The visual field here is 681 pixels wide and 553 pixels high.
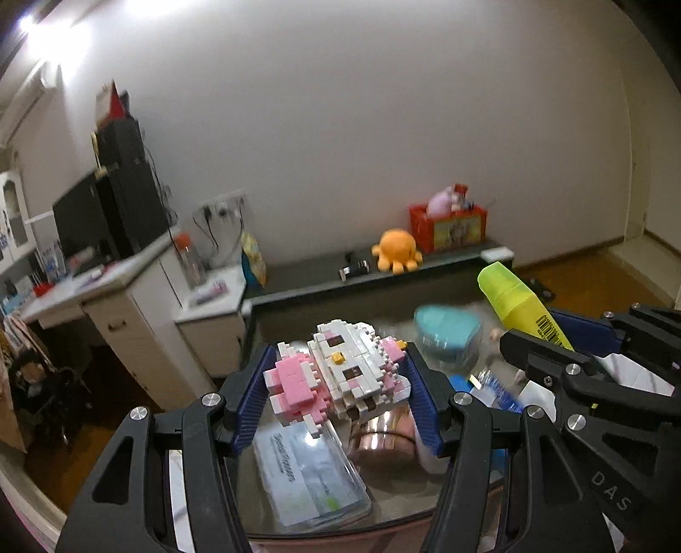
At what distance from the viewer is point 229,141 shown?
976mm

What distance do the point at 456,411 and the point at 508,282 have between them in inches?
3.15

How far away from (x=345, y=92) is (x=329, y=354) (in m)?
1.190

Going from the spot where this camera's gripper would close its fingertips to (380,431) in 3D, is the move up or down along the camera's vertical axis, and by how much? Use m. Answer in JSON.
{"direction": "down", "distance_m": 0.061}

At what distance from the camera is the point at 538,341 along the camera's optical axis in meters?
0.084

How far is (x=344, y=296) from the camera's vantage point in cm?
28.7

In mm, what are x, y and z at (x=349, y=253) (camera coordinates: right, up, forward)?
(68, 119, 1157)

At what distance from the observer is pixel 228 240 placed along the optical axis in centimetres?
117.1

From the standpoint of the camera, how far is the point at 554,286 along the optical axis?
1270 millimetres

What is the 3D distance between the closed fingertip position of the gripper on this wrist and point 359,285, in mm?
161

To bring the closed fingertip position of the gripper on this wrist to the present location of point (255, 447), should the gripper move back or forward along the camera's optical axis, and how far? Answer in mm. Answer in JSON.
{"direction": "forward", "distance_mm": 24}

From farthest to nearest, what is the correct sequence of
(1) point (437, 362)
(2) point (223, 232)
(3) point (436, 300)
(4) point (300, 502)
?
(2) point (223, 232)
(3) point (436, 300)
(1) point (437, 362)
(4) point (300, 502)

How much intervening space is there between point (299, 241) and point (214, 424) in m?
1.202

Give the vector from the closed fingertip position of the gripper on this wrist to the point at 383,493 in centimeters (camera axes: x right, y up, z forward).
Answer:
(3.4, -11.3, 0.3)

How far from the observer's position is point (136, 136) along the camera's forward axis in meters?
0.775

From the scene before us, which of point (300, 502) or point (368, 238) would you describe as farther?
point (368, 238)

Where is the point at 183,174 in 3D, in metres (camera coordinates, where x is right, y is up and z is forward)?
(-0.706, 0.496, 1.008)

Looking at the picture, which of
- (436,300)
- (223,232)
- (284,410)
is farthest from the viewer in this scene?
(223,232)

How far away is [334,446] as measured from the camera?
152 millimetres

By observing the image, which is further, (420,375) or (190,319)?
(190,319)

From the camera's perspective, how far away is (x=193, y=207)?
109.2 centimetres

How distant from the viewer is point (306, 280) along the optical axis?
1.075m

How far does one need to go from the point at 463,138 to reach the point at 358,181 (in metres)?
0.603

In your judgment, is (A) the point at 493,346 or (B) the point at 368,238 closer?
(A) the point at 493,346

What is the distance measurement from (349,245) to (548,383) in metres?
1.218

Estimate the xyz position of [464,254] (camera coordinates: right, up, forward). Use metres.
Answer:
(0.558, 0.112, 1.025)

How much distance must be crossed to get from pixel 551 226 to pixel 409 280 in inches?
72.02
